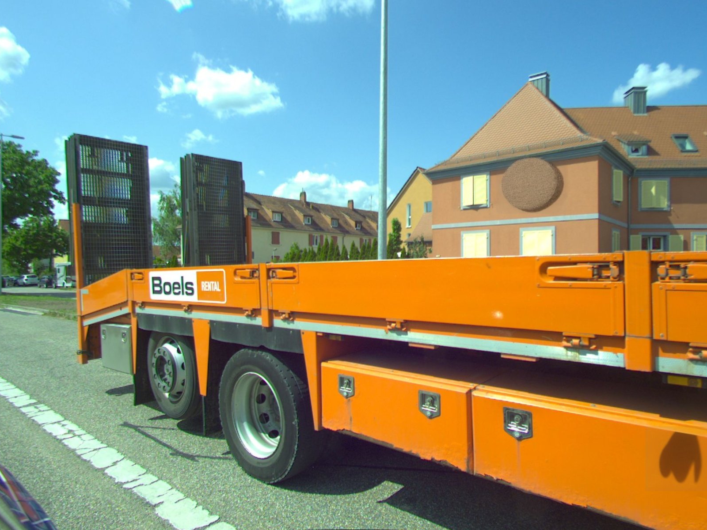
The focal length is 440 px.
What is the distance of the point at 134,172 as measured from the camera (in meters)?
5.94

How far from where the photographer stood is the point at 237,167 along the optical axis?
710 cm

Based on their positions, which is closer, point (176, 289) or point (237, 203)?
point (176, 289)

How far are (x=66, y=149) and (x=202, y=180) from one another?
1.74 metres

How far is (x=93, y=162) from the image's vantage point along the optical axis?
5.54m

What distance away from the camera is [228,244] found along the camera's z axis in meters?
6.99

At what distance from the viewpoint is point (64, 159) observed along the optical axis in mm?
5555

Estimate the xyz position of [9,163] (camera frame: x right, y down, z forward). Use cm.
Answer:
(-2342, -675, 3007)

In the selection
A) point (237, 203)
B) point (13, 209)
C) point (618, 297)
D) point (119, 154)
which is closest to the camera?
point (618, 297)

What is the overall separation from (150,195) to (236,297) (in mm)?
3691

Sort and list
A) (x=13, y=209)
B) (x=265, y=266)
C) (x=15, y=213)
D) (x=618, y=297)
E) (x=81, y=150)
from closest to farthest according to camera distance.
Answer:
(x=618, y=297), (x=265, y=266), (x=81, y=150), (x=13, y=209), (x=15, y=213)

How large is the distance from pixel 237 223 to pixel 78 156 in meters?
2.33

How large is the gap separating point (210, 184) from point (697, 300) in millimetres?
6388

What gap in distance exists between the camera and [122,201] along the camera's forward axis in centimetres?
582

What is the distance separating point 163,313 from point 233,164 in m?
3.64

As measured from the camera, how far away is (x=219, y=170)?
6.85 meters

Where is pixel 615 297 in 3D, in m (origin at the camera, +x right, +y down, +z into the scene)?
(0.93, 0.11, 1.57)

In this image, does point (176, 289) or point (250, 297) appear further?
point (176, 289)

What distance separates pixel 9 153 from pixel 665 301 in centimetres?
4208

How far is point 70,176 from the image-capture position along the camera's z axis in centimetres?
558

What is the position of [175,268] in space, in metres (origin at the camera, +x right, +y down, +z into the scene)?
(-1.50, 0.03, 3.71)

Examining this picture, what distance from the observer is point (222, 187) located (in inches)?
272

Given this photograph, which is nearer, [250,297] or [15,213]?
[250,297]
